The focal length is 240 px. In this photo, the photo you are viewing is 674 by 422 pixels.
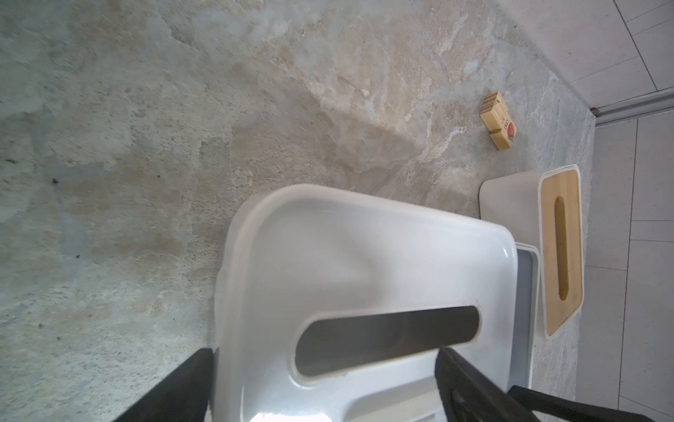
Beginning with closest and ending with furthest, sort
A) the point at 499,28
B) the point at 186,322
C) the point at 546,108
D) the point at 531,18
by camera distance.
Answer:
the point at 186,322 < the point at 499,28 < the point at 531,18 < the point at 546,108

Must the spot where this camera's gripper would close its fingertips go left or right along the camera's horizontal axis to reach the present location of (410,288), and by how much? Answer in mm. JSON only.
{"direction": "right", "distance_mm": 42}

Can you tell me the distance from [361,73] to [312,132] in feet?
0.237

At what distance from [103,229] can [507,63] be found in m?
0.460

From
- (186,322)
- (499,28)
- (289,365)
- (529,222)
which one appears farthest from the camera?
(499,28)

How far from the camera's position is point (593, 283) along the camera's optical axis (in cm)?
51.5

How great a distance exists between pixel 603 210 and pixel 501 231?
612mm

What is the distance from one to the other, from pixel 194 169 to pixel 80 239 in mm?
64

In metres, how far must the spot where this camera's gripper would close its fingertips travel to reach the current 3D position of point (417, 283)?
0.057

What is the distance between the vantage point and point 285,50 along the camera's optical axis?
17.0cm

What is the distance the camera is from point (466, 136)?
27.7 centimetres

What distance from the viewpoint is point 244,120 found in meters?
0.158

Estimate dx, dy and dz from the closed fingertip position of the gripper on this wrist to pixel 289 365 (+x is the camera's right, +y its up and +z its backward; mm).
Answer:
(-14, 0, 6)

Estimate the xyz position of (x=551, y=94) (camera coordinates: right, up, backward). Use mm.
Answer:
(371, 198, -389)

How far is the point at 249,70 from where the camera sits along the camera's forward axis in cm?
15.8

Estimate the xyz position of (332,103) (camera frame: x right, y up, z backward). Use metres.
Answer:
(0.004, 0.089, -0.189)

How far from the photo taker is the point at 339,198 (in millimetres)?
93

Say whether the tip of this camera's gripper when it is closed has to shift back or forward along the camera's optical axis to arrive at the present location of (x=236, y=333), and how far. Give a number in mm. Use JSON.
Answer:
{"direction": "back", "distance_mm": 17}

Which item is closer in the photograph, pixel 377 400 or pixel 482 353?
pixel 377 400

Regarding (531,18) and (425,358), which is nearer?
(425,358)

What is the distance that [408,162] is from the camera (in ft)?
0.761

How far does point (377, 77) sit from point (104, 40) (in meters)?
0.187

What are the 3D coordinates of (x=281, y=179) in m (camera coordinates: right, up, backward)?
(-0.034, 0.029, -0.171)

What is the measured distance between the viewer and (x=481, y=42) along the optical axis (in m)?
0.288

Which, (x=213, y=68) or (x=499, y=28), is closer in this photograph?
(x=213, y=68)

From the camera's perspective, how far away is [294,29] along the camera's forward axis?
17.3cm

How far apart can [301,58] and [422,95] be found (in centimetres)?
13.3
